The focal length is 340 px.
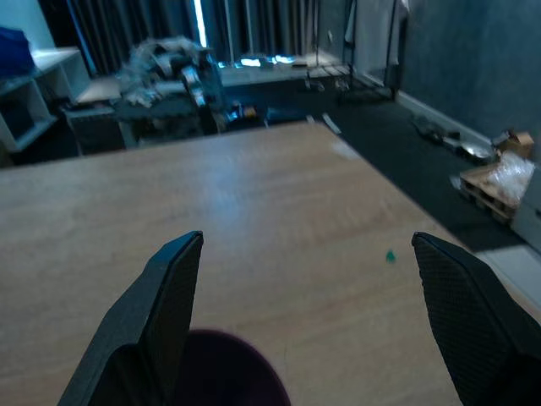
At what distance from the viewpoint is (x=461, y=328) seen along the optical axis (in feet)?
0.259

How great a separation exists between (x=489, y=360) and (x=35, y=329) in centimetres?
32.3

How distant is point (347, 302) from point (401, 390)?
0.077 metres

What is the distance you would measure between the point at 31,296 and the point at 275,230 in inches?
9.29

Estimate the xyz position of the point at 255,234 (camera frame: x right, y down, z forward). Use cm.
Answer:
(-1.6, 3.9, 36.8)

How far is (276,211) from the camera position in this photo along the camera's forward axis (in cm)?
40.3

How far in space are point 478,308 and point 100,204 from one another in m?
0.444

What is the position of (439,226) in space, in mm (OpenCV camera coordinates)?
(178, 29, 363)

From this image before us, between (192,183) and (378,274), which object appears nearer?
(378,274)

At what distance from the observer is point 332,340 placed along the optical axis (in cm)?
25.9

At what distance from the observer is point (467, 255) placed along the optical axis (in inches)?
3.38

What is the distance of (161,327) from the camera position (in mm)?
71

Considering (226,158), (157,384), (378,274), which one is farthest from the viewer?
(226,158)

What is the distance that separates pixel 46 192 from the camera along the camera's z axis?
0.464 metres

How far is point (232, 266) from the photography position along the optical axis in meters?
0.329

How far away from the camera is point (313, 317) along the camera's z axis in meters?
0.276

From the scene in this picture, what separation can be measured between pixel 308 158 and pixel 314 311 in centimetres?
27.5

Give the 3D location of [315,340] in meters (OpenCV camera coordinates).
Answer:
(0.034, 0.107, 0.259)

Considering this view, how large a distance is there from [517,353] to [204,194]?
1.322ft

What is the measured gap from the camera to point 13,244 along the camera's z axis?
1.222ft

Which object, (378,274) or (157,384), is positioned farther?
(378,274)

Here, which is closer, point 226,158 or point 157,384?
point 157,384

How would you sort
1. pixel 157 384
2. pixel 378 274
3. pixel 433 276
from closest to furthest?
pixel 157 384 → pixel 433 276 → pixel 378 274
